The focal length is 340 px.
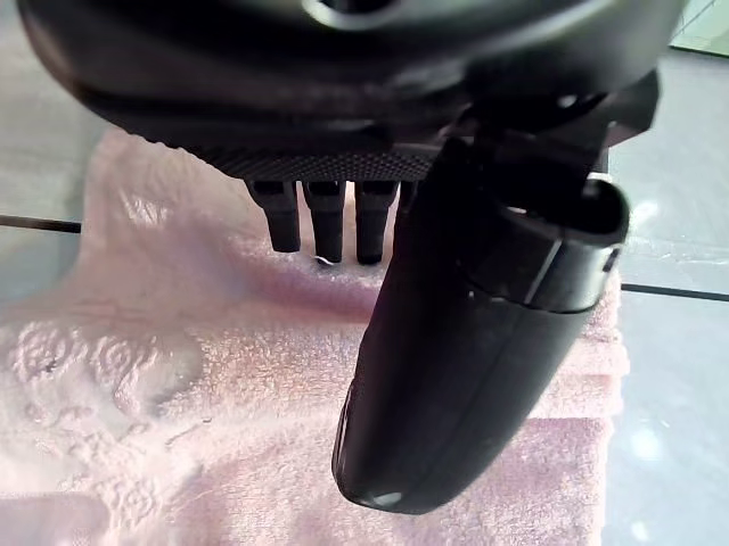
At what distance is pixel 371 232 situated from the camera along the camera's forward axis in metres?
0.158

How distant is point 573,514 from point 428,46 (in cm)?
23.8

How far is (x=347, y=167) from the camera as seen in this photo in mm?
77

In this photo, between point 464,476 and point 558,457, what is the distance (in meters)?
0.165

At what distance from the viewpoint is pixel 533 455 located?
199 millimetres

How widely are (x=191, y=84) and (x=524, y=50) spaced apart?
0.142 feet

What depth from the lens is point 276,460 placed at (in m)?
0.197

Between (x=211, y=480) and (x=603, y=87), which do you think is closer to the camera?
(x=603, y=87)

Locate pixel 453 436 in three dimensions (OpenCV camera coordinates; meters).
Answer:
(0.013, 0.026, 0.061)

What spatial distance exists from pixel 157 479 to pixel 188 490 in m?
0.017

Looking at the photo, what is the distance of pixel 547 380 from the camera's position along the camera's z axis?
0.058 m

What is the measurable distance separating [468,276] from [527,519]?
0.207 metres

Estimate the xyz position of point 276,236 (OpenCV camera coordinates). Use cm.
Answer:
(-4.7, -2.4, 15.5)

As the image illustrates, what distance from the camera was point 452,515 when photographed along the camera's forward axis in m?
0.197

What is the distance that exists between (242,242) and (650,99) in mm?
183

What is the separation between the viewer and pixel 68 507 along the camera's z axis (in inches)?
7.19

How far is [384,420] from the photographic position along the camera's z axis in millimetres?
64

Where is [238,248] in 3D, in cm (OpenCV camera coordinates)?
(-8.0, -2.3, 19.1)

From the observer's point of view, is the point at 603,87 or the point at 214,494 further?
the point at 214,494

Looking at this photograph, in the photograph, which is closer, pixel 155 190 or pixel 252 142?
pixel 252 142

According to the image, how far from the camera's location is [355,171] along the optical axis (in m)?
0.078
